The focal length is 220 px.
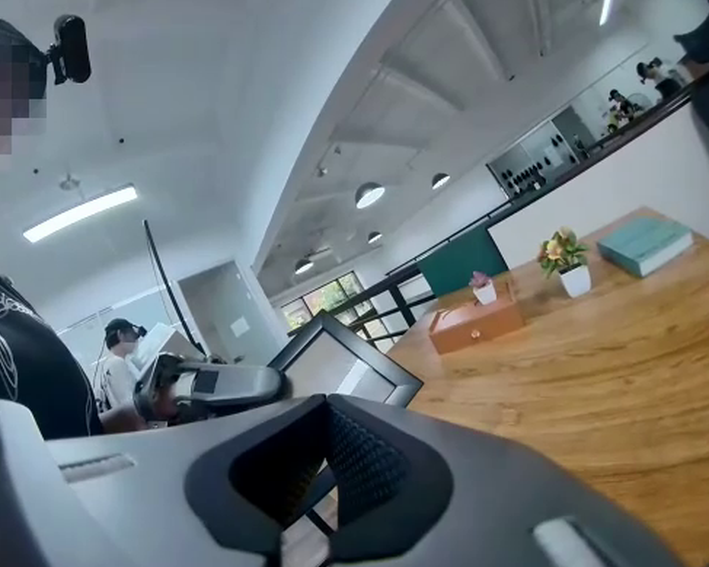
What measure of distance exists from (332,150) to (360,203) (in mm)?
1072

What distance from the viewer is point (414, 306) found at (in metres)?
1.469

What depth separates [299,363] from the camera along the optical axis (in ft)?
0.591

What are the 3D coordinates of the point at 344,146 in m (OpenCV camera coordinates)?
(-0.138, -2.376, 3.493)

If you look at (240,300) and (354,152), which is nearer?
(240,300)

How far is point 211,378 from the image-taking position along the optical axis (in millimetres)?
150

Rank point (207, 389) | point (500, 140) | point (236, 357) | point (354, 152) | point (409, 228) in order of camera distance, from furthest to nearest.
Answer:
point (409, 228), point (500, 140), point (354, 152), point (236, 357), point (207, 389)

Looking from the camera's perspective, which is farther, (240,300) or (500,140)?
(500,140)

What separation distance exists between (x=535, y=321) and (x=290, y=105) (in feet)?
6.515

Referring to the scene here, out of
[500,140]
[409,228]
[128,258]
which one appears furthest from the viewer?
[409,228]

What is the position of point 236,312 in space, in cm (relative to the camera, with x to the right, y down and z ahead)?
(-178.1, 43.7, 303.8)

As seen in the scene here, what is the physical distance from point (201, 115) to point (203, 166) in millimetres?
668

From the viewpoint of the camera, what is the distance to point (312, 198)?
4.153m

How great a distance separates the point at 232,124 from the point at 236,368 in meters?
3.050

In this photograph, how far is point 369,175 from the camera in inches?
180.68

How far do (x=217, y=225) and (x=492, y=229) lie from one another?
355.5cm

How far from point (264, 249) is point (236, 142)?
1.460m

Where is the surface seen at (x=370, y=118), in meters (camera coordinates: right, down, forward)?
(0.322, -2.791, 3.283)

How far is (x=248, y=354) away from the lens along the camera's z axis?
3.086 metres

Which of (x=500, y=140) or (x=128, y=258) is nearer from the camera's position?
(x=128, y=258)

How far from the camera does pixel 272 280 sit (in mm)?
5378

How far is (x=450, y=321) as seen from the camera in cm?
58.8

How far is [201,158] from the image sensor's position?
2.186 m
